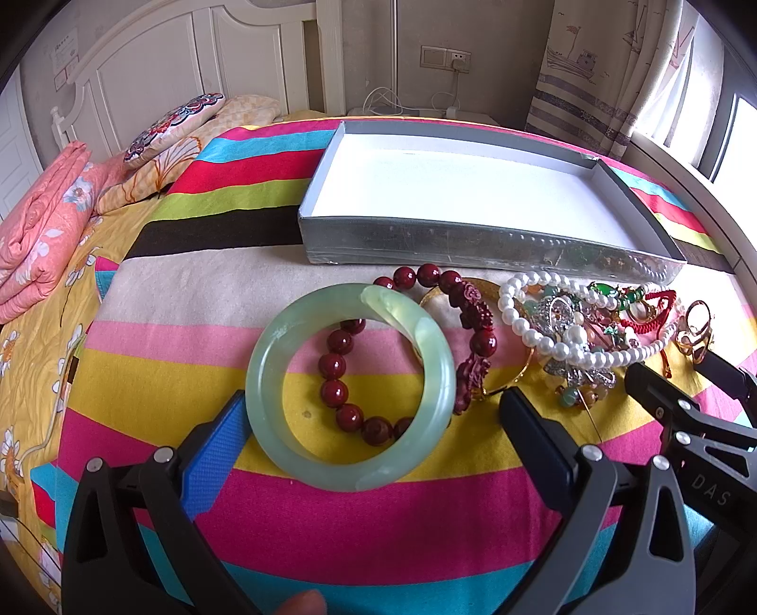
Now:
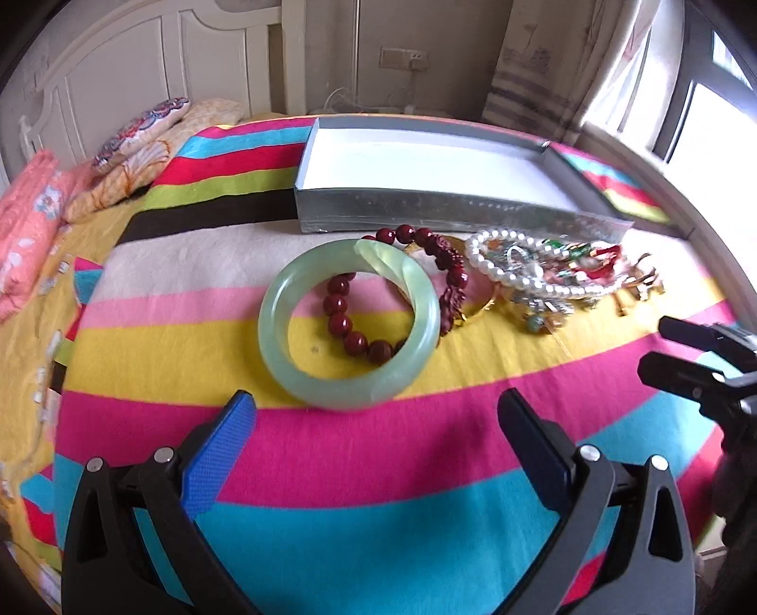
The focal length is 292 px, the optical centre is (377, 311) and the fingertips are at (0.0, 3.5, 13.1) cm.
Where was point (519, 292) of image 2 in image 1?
[556, 362]
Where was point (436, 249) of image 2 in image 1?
[463, 301]
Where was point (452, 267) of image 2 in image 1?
[480, 328]
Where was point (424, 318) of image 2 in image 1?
[433, 401]
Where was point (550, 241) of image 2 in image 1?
[597, 285]
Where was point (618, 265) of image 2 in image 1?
[671, 314]
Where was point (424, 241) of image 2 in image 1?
[450, 288]
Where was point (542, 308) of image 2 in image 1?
[581, 381]
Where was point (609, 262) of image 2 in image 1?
[661, 312]
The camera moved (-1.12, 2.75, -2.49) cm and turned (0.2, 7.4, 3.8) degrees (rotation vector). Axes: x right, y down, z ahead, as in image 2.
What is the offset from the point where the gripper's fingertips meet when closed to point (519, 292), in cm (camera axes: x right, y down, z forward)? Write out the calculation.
Same point in image 1: (556, 362)
Lens distortion: too large to triangulate
Estimated depth ≈ 14.5 cm
Right of the camera ≈ 7.7 cm
Down from the camera ≈ -1.0 cm
Offset = (right, down, depth) − fingertips = (7.7, -1.0, 14.5) − (0.0, 3.5, 13.1) = (7.7, -4.5, 1.4) cm
Would closing now pinch that exact spot? no
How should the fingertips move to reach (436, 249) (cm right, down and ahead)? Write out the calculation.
Same point in image 1: (463, 301)
Lens distortion: small
Corrected for the turn = (463, 301) rotated by (-0.2, -7.4, -3.8) degrees = (423, 298)
Shift in y = 298 − 249 = 49 px
Pixels from centre = 298 − 311 = -13 px
Depth = (focal length × move down − pixels from centre × move ahead) / shift = (292 × 2.75 − (-13) × (-2.49)) / 49 = (803 − 32.37) / 49 = 770.63 / 49 = 15.7 cm
Right of the camera ≈ 3.3 cm
Down from the camera ≈ -3.5 cm
Offset = (right, down, depth) − fingertips = (3.3, -3.5, 15.7) − (0.0, 3.5, 13.1) = (3.3, -7.0, 2.6) cm
Would closing now pinch that exact spot? no
